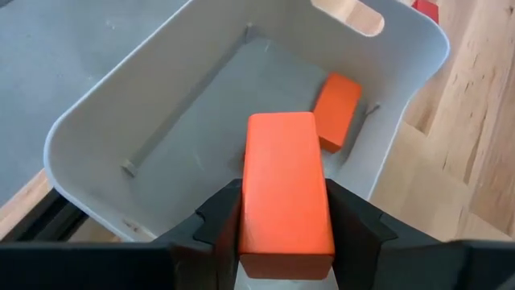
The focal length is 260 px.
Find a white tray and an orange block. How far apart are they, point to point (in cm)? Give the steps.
White tray: pixel (96, 128), depth ≈ 12.2 cm
Orange block: pixel (286, 189), depth ≈ 9.3 cm
Difference across the image ≈ 8.9 cm
Depth difference = 12.2 − 9.3 = 2.9 cm
Total distance = √(difference across the image² + depth difference²) = √(8.9² + 2.9²) = 9.4 cm
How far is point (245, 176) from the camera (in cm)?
9.8
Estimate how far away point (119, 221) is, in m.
0.118
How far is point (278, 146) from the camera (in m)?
0.105
